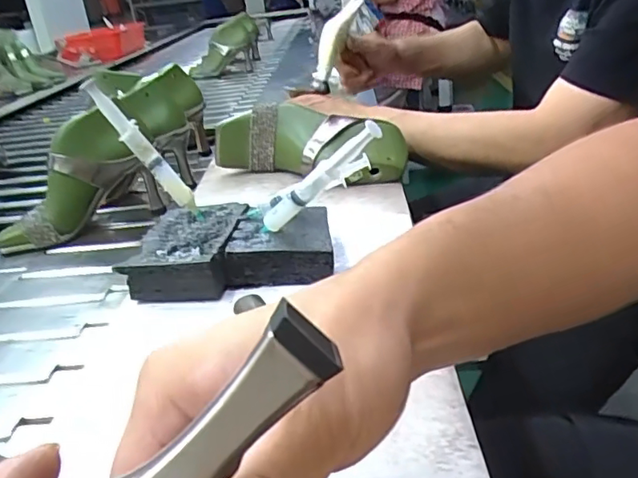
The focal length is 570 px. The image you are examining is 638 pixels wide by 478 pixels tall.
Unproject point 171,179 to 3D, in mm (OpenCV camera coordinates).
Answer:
(-134, -55, 524)

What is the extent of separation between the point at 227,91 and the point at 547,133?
1.247 meters

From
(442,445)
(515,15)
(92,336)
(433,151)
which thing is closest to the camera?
(442,445)

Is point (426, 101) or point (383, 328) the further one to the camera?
point (426, 101)

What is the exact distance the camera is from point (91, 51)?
239.3cm

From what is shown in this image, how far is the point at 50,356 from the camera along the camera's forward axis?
1.679ft

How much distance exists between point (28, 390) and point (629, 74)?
2.189 ft

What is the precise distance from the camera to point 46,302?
2.006ft

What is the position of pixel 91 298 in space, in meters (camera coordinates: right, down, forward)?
(-0.239, 0.063, 0.603)

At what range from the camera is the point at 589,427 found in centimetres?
50.8

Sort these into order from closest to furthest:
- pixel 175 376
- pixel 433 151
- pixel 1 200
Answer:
pixel 175 376
pixel 433 151
pixel 1 200

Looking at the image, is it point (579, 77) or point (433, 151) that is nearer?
point (579, 77)

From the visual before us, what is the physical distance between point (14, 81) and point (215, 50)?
627 mm

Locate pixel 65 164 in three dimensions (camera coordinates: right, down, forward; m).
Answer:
(-0.315, -0.092, 0.712)

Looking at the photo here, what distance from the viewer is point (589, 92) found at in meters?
0.637

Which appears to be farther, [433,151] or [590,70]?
[433,151]

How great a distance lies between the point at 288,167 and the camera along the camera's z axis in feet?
2.471

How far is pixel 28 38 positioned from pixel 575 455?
7.721 feet

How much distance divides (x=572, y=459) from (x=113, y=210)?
2.156 feet

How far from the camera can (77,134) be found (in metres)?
0.739

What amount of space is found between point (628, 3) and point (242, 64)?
5.515ft

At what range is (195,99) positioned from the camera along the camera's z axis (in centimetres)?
102.4

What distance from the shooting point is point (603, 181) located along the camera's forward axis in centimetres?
28.4
